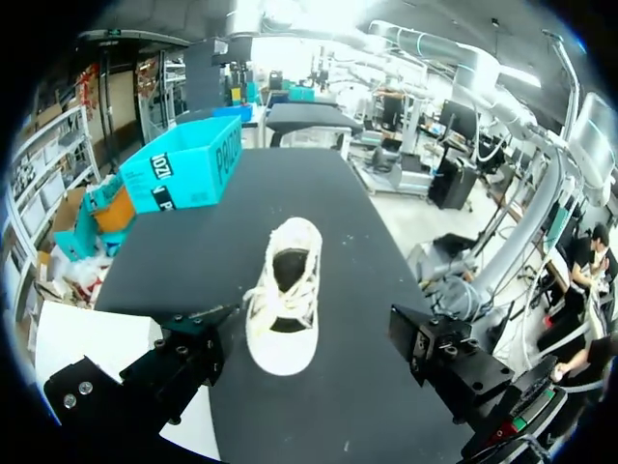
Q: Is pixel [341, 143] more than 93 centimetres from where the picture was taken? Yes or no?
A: yes
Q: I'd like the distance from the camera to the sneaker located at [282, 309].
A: 22.8 centimetres
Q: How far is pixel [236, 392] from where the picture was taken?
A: 19.6 centimetres
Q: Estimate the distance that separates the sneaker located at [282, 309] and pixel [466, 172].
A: 245.3 centimetres
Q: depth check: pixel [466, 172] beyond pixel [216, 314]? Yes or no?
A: yes
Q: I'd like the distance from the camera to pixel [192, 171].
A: 39.1 centimetres
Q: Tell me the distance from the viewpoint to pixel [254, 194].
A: 52.1 centimetres
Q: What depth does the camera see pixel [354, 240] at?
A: 43.7 centimetres
